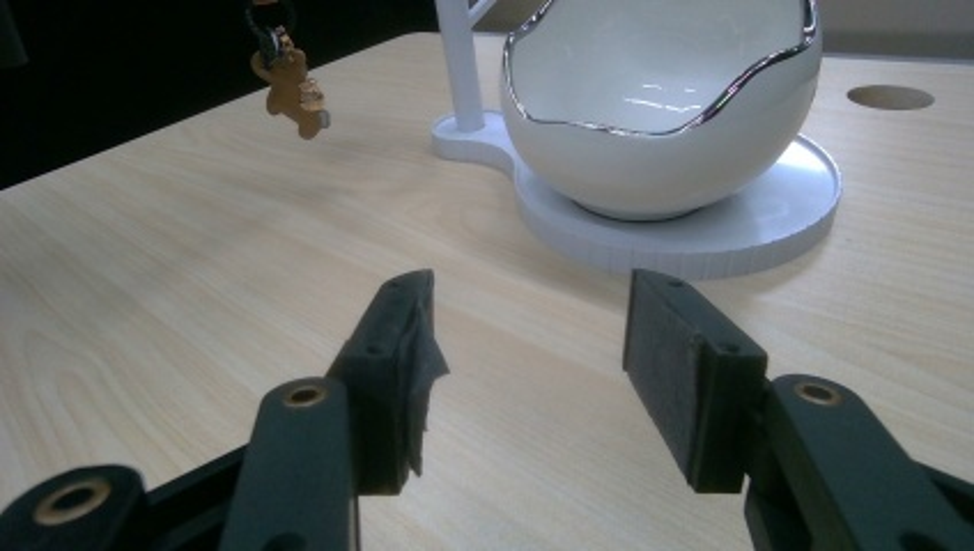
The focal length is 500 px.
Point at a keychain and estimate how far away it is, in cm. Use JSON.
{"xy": [279, 63], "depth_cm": 29.3}
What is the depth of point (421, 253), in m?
0.26
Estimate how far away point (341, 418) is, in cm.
6.3
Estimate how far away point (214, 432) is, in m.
0.19
